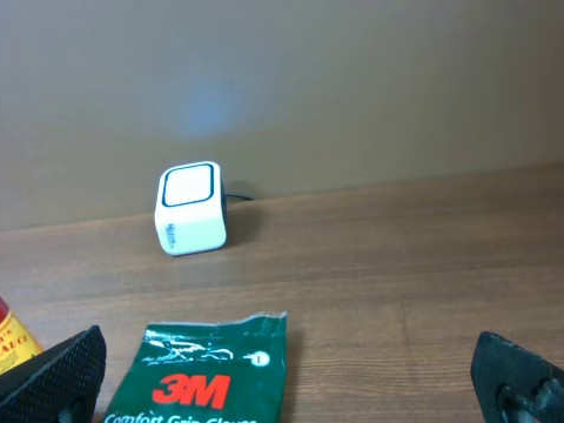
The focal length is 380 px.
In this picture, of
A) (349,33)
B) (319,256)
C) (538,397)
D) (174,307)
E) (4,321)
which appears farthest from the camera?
(349,33)

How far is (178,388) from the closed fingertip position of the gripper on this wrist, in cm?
24.0

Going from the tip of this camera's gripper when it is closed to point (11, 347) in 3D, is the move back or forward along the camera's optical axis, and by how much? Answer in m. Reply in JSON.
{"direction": "forward", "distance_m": 0.138}

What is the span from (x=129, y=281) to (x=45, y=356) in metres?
0.435

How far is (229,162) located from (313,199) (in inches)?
5.82

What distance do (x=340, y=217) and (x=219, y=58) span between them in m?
0.288

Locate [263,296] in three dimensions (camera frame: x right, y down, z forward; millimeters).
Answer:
(-19, 92, 412)

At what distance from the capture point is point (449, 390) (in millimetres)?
276

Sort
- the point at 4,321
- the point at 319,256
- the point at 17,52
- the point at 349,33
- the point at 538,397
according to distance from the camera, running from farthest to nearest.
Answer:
the point at 17,52, the point at 349,33, the point at 319,256, the point at 4,321, the point at 538,397

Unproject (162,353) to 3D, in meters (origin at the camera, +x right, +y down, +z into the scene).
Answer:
(-0.106, 0.126, 0.340)

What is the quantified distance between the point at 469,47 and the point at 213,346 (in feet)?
1.658

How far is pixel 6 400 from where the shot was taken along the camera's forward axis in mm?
64

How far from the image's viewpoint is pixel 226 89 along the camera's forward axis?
0.568m

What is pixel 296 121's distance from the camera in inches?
23.00

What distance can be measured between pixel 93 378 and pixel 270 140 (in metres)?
0.533

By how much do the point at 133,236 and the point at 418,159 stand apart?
465 mm

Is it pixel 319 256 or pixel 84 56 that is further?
pixel 84 56

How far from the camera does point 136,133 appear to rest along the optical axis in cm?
60.8

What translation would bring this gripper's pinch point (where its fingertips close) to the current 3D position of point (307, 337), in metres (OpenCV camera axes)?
(0.022, 0.081, 0.253)

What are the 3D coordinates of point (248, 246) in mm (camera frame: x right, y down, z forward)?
(-44, 46, 513)

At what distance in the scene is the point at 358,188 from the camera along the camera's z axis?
24.33 inches

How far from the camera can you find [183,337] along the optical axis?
350mm

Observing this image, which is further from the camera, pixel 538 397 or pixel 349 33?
pixel 349 33

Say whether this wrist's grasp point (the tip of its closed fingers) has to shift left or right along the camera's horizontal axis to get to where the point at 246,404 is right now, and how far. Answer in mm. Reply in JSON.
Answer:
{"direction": "left", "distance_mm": 28}

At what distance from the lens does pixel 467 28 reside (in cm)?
50.9

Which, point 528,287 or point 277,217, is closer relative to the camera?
point 528,287

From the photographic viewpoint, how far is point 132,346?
37.5 cm
